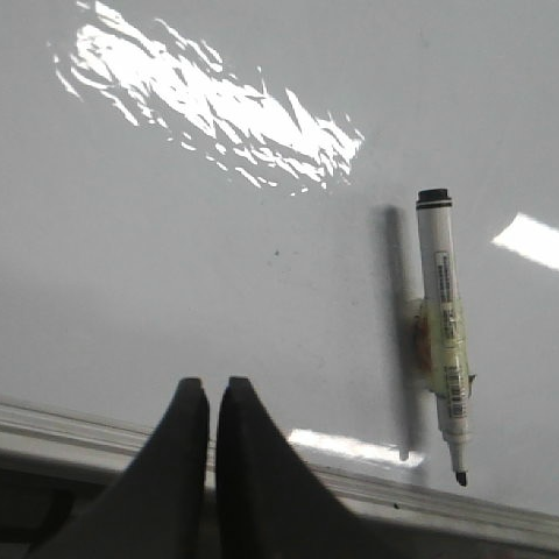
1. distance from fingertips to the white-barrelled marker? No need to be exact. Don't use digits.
Nineteen centimetres
